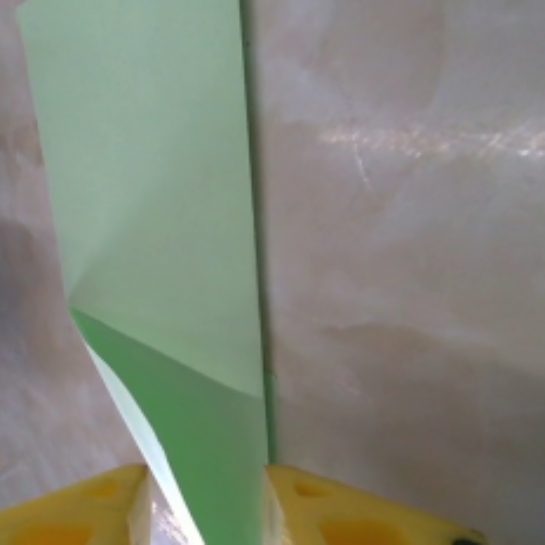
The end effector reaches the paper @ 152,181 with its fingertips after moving 1 cm to the left, 4 cm up and 6 cm forward.
